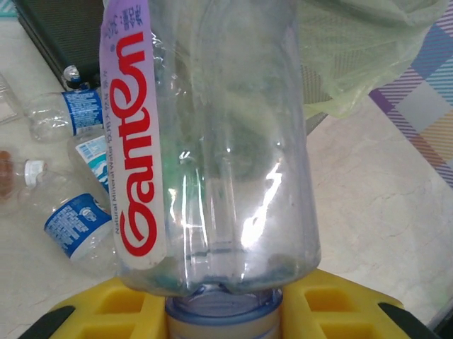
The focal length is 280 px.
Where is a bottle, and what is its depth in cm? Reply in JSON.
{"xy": [59, 116], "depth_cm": 33.9}
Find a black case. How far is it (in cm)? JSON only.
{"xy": [64, 27], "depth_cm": 39.4}
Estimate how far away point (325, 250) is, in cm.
40.5
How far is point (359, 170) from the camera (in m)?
0.517
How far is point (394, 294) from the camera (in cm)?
40.0
